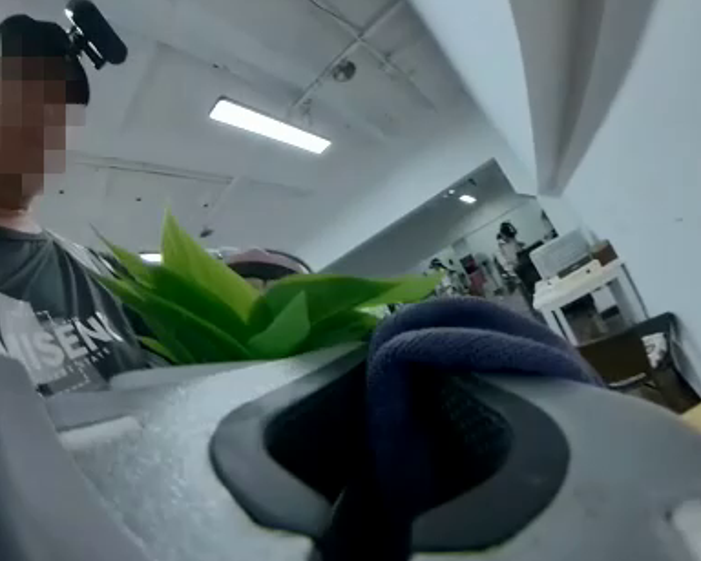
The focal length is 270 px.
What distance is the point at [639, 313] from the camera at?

I'd estimate 1.07 m.

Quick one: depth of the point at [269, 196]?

It's 4.02 m away.

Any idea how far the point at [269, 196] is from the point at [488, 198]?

They're about 3.58 m apart.

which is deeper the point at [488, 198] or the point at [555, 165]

The point at [488, 198], I'd say.

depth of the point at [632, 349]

Estimated at 0.75 m.

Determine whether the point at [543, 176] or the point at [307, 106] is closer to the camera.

That's the point at [543, 176].

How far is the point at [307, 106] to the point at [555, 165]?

approx 2.15 m

